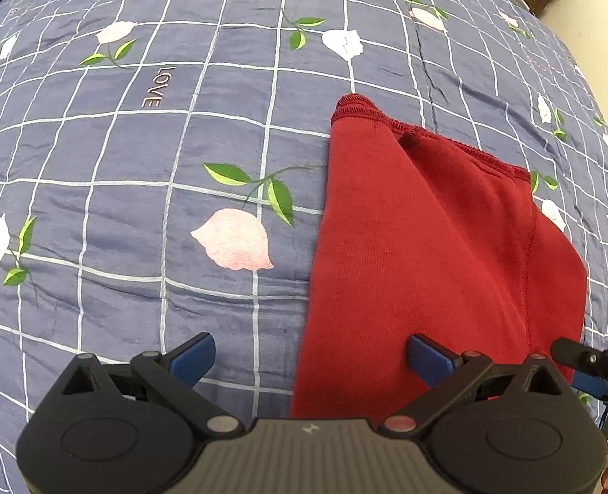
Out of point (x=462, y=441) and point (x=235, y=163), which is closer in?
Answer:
point (x=462, y=441)
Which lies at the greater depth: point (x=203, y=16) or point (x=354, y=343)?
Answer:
point (x=203, y=16)
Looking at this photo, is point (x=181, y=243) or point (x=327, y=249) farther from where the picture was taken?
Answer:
point (x=181, y=243)
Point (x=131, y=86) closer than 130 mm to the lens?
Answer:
no
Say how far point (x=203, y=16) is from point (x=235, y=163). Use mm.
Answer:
199
